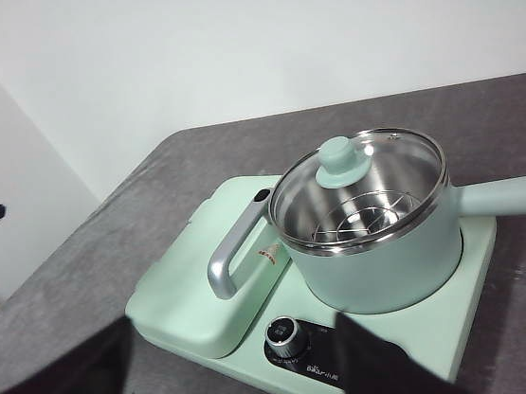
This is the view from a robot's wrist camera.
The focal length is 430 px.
Q: what's the forward distance to the side handle at (219,278) from the fingertips along the gripper's pointing direction
A: 27.4cm along the approach axis.
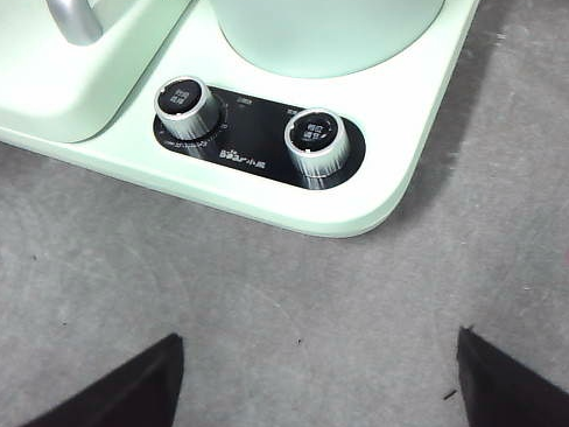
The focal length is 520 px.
Q: what's the forward distance to the lid at (51,29) from the fingertips along the gripper's pointing direction
A: 24.6cm along the approach axis.
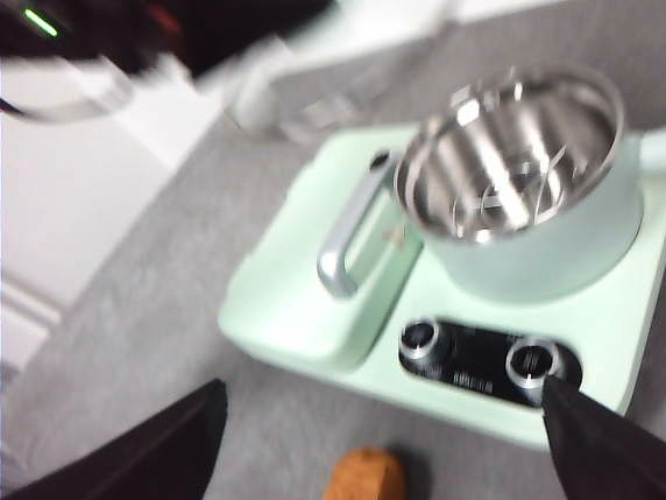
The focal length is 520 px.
Q: what's the forward distance to the side handle at (334,276) from the fingertips along the gripper's pointing direction
A: 26.8cm along the approach axis.
